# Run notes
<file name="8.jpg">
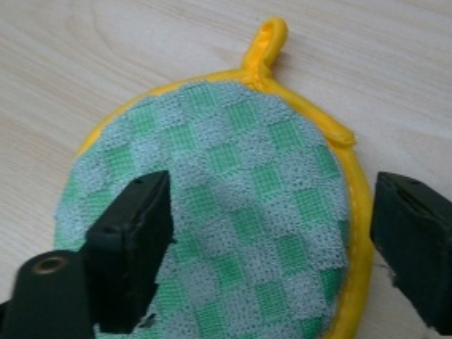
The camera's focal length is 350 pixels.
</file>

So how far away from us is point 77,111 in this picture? ~164 mm
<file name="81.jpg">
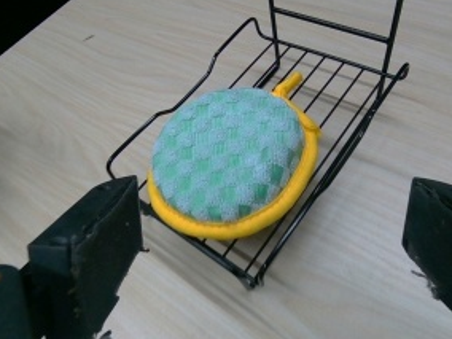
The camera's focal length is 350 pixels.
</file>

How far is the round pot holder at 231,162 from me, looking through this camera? ~218 mm
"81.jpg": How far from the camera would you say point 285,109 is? ~235 mm
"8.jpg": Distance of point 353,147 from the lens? ~137 mm
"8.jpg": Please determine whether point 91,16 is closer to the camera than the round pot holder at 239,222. no
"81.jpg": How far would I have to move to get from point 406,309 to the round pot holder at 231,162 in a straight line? ~141 mm
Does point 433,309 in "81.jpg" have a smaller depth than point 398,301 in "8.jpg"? no
